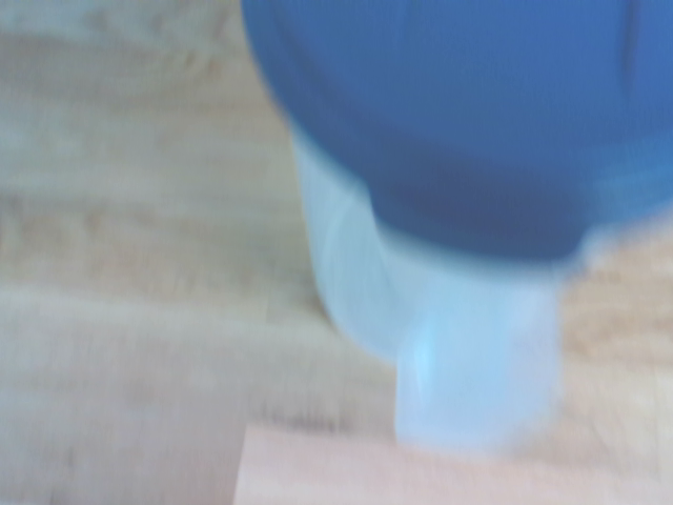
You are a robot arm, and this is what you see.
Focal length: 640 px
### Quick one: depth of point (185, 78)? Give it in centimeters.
35 centimeters

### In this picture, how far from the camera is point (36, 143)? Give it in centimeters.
34 centimeters

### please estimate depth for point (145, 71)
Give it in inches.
14 inches

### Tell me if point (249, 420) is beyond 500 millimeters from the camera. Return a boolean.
false

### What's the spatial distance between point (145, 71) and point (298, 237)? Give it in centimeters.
13 centimeters

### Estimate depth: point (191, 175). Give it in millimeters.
331 millimeters

